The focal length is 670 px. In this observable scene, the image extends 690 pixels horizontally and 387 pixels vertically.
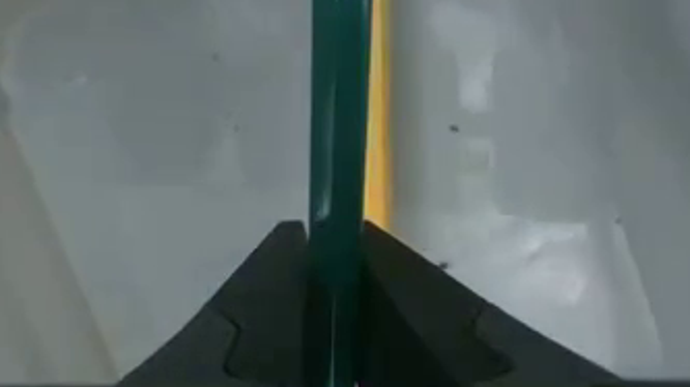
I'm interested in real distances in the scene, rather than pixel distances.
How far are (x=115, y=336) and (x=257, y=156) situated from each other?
5.9 centimetres

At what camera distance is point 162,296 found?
16.4 cm

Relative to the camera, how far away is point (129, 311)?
165 mm

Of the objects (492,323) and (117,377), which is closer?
(492,323)

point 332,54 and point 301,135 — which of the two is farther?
point 301,135

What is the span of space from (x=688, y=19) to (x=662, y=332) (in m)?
0.070

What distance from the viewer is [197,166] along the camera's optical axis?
0.156m

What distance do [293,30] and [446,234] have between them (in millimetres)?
59

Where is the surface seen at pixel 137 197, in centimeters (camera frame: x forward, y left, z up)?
(15.7, 5.0, -0.1)

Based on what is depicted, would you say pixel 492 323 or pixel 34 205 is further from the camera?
pixel 34 205

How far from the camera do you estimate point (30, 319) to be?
166 millimetres

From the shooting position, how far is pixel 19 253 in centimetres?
16.1

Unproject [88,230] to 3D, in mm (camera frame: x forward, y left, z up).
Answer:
(160, 63, -9)

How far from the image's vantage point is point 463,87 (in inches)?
5.98

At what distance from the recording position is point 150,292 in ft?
0.538

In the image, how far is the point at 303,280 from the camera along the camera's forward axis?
87 mm

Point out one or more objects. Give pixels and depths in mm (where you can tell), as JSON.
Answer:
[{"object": "yellow pencil", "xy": [380, 94]}, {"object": "dark green wooden pencil", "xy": [338, 44], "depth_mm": 84}]
